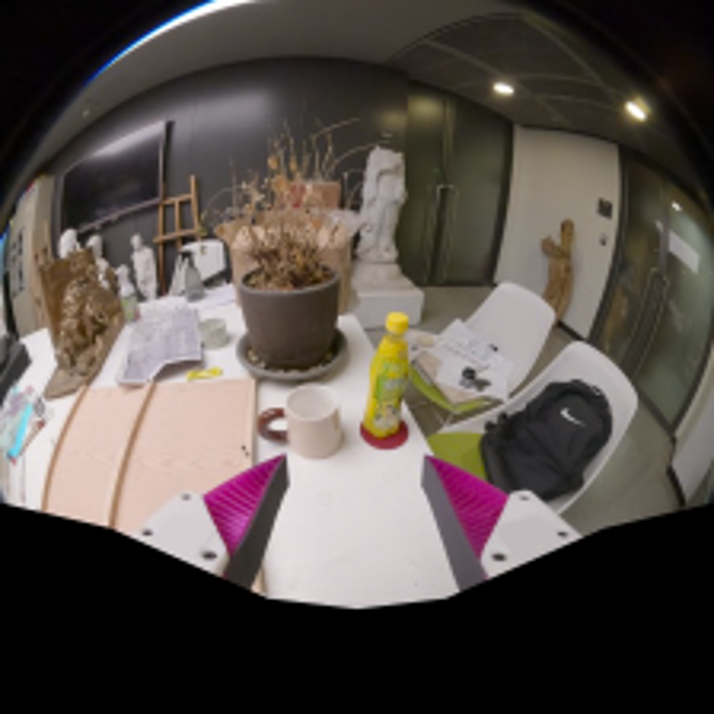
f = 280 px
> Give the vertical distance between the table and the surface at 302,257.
approx. 0.25 meters
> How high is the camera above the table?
approx. 0.40 meters
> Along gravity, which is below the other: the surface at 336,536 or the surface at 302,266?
the surface at 336,536
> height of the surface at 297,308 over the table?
approx. 0.17 meters
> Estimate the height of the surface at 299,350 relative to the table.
approx. 0.07 meters
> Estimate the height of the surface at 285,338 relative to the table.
approx. 0.10 meters
